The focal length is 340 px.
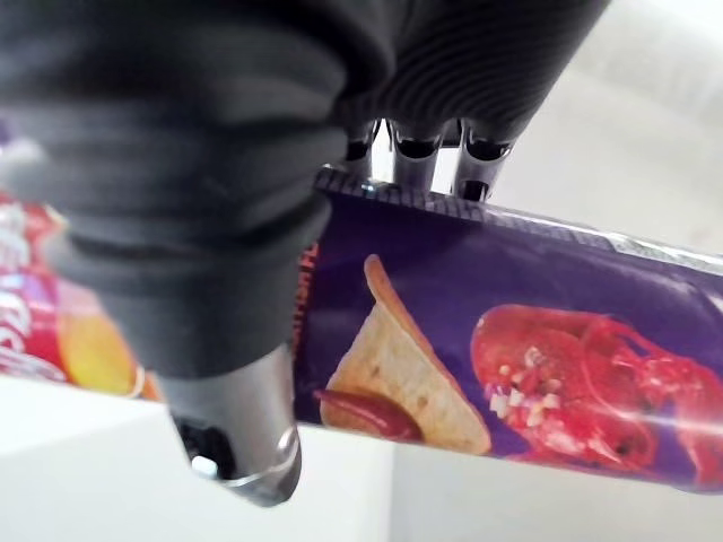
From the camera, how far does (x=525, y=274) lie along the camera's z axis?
3.55 inches

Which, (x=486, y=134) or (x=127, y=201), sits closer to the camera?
(x=127, y=201)

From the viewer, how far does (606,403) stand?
0.301 feet

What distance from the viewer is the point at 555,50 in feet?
0.208

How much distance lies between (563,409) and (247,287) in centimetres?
8.9

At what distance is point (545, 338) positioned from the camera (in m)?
0.091

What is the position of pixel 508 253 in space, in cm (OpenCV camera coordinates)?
(4.1, -0.8, 9.0)

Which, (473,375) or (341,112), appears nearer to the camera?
(341,112)

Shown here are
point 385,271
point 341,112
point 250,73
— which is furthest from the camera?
point 385,271

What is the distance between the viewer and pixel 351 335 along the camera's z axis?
89 mm

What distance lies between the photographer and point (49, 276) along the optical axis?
0.268 feet

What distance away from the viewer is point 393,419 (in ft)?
0.301

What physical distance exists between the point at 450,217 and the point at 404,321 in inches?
1.18

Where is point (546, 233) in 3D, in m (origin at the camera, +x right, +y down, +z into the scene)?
(0.053, -0.014, 0.094)

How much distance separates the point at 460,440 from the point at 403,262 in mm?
51

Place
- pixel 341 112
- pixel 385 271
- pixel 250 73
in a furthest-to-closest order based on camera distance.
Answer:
1. pixel 385 271
2. pixel 341 112
3. pixel 250 73

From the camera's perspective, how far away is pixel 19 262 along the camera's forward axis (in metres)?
0.082

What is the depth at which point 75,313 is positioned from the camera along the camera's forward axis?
0.083m

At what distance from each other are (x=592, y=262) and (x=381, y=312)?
0.058 m

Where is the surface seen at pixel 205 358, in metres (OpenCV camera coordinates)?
(-0.026, 0.013, 0.061)

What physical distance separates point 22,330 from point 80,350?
0.61 inches

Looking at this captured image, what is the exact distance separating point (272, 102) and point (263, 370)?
0.154ft

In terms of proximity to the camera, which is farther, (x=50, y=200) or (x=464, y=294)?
(x=464, y=294)
